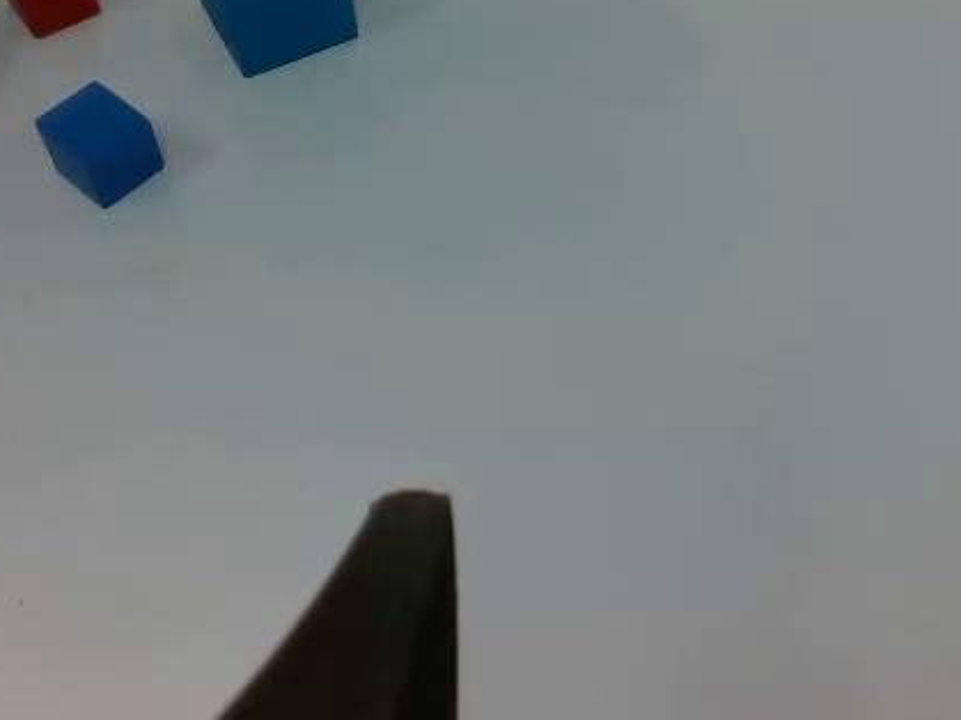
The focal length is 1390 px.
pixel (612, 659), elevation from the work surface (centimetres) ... 0.0
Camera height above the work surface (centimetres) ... 38.1
